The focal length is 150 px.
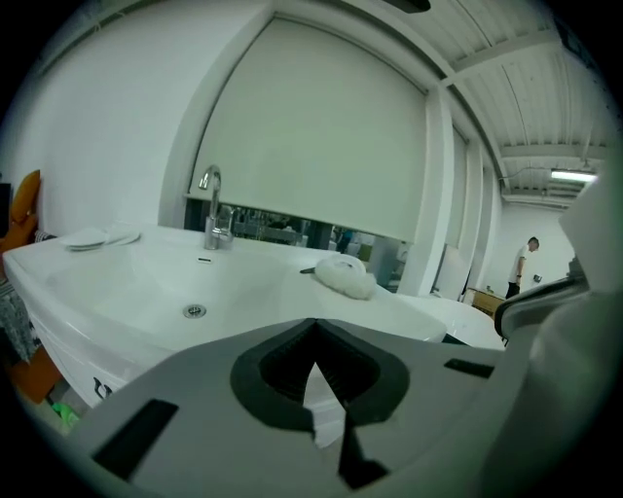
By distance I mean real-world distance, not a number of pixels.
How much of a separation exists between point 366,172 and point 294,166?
44.2 cm

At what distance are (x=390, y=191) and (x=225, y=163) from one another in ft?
3.276

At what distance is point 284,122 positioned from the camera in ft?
2.041

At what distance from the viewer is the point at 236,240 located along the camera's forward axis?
0.520 m

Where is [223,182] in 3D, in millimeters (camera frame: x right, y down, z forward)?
(-426, -307, 610)

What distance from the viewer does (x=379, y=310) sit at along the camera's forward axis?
292mm

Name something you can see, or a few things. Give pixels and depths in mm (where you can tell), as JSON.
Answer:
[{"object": "round metal drain", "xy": [194, 311]}, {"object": "chrome tap", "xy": [211, 209], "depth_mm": 416}]

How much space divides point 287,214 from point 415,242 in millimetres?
1027

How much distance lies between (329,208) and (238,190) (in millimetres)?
478

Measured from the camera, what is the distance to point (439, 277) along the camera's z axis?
157.7 cm

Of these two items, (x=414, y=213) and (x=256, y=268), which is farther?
(x=414, y=213)

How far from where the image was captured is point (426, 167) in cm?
96.8

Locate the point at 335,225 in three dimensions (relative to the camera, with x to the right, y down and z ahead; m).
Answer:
(0.132, -0.122, 0.834)

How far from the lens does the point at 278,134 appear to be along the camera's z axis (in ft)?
2.071

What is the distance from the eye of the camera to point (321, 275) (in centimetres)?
39.2

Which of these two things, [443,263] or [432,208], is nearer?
[432,208]

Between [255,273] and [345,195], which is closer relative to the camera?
[255,273]

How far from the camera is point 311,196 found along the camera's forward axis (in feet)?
2.466
